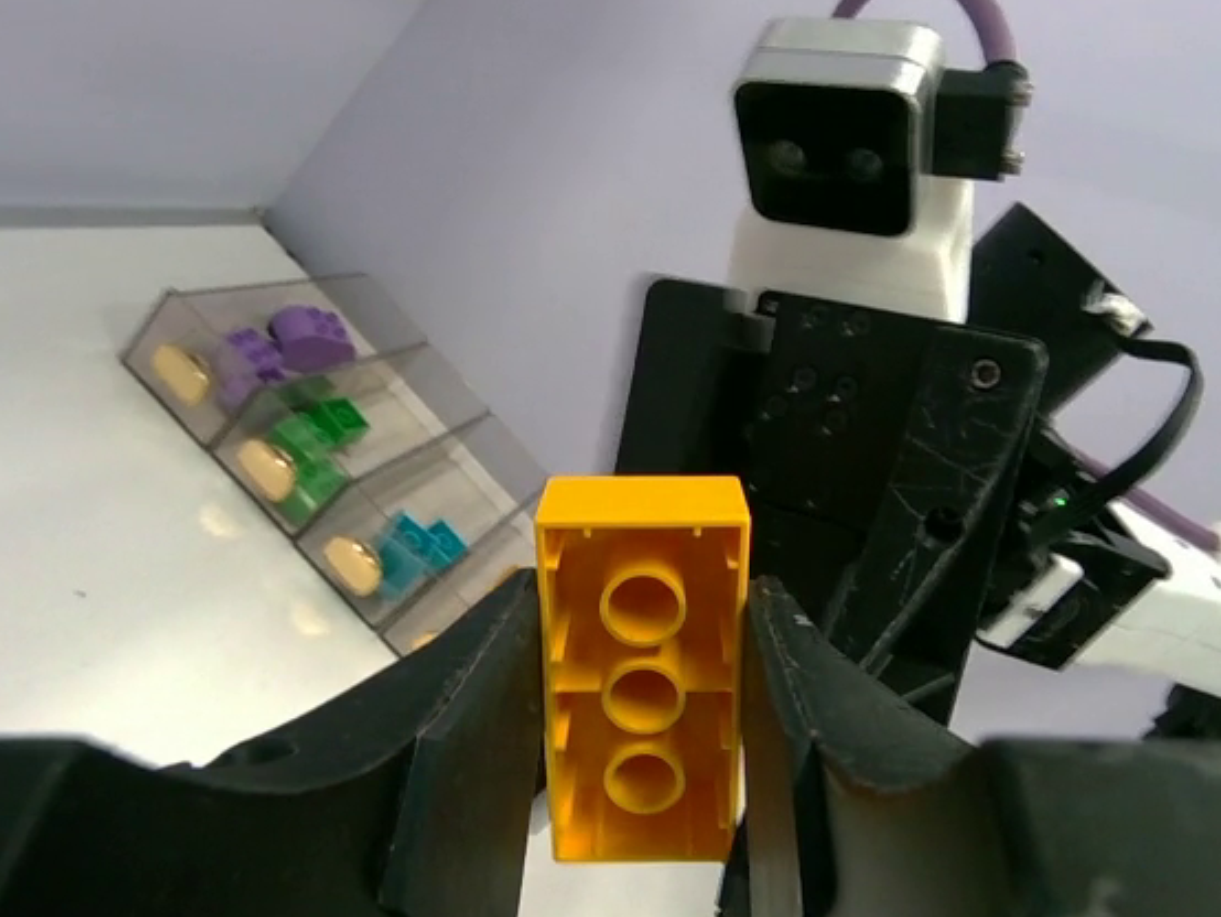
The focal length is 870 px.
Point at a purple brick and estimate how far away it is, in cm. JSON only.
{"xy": [314, 338], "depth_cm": 64.0}
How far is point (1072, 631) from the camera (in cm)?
29.5
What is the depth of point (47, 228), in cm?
57.2
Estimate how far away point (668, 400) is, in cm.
19.2
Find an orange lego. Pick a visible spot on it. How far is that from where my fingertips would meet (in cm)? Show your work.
Where the fingertips would meet: at (638, 592), depth ≈ 14.9 cm
Orange lego: at (642, 556), depth ≈ 13.1 cm
Forward = object depth - fingertip depth = 13.1 - 14.9 = -1.8 cm
Right of the fingertips ≈ 0.1 cm
Down from the fingertips ≈ -0.7 cm
Distance = sqrt(forward^2 + right^2 + down^2) = sqrt((-1.8)^2 + 0.1^2 + (-0.7)^2) = 1.9 cm
